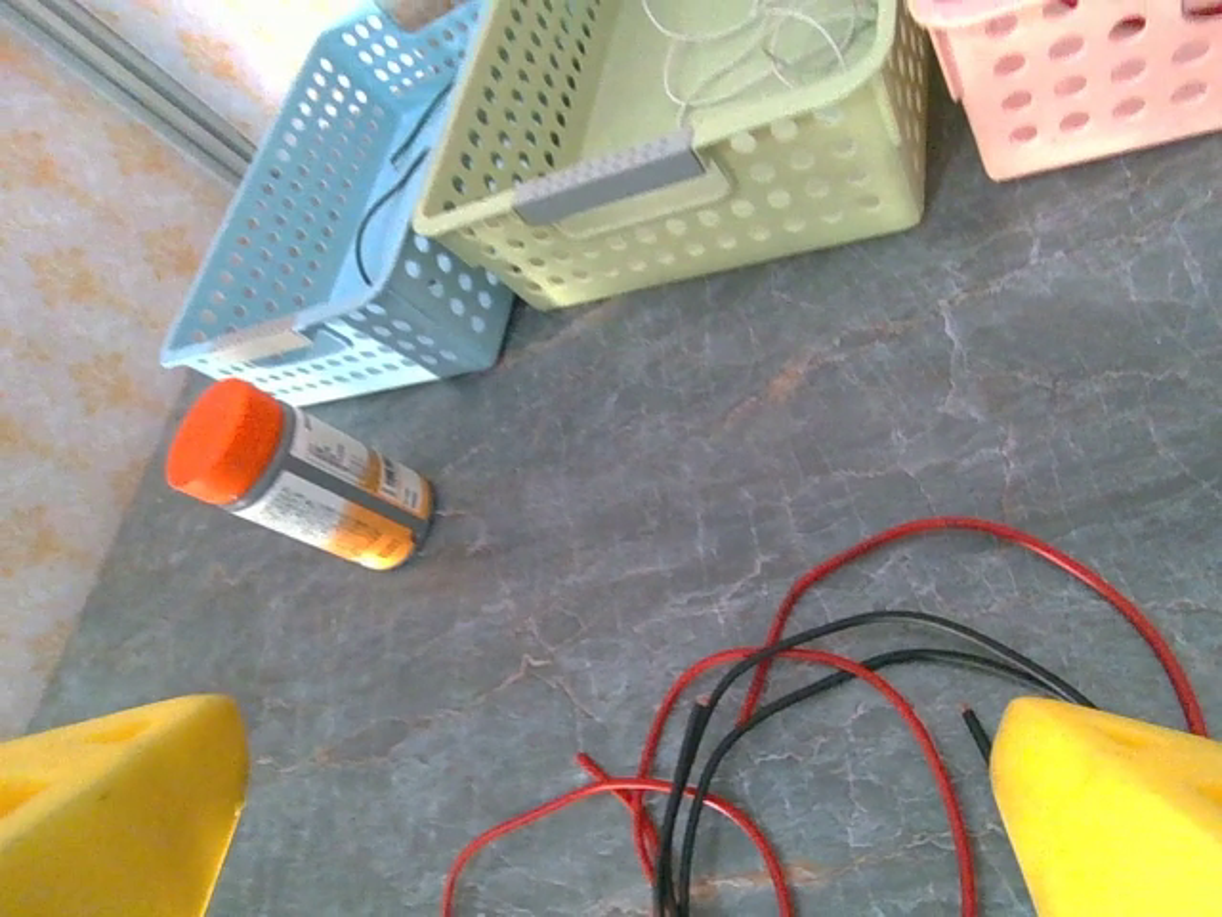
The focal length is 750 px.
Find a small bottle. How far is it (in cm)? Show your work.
Location: (252, 457)
Edges: (181, 422), (424, 533)
Size in the image = sqrt((424 - 181)^2 + (533 - 422)^2) = 267 px
Real size ≈ 11.5 cm
Depth = focal length * real size / size in the image = 750 * 11.5 / 267 = 32.3 cm
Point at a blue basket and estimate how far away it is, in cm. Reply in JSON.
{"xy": [319, 161], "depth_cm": 53.3}
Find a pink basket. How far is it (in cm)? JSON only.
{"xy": [1062, 81], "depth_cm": 22.6}
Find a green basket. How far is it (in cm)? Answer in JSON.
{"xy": [569, 186], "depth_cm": 27.4}
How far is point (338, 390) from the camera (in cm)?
44.7
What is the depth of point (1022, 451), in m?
0.230
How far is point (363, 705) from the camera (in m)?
0.342
